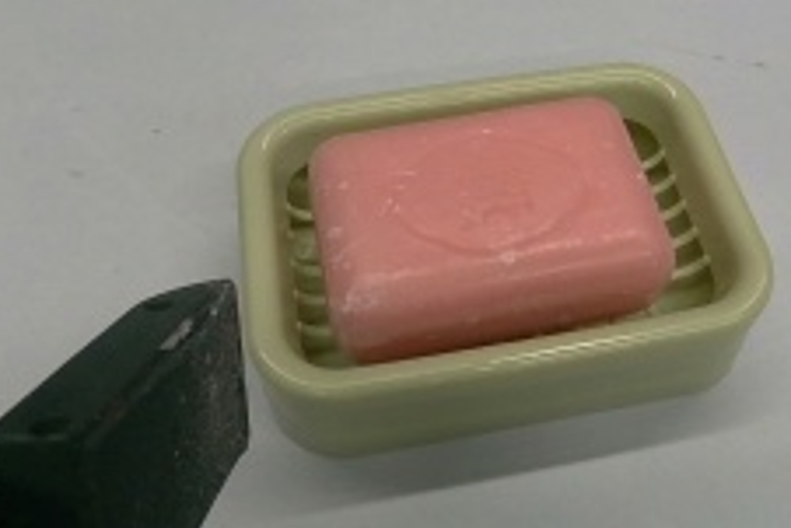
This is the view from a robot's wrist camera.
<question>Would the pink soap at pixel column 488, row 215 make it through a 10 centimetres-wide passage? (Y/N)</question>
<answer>Y</answer>
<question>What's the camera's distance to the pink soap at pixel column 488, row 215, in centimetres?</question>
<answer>That's 16.6 centimetres.</answer>
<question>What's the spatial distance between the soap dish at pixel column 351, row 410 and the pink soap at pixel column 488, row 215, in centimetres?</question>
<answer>Roughly 5.2 centimetres.</answer>
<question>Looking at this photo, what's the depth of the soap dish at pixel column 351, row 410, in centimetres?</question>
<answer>16.4 centimetres or so.</answer>
